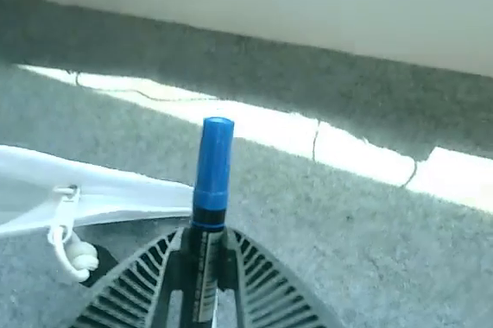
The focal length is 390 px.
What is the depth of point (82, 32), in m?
0.546
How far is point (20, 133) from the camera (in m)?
0.446
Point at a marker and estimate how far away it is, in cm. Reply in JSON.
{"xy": [212, 173], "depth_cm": 12.2}
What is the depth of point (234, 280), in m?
0.115
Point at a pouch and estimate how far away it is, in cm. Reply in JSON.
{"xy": [35, 192], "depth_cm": 19.8}
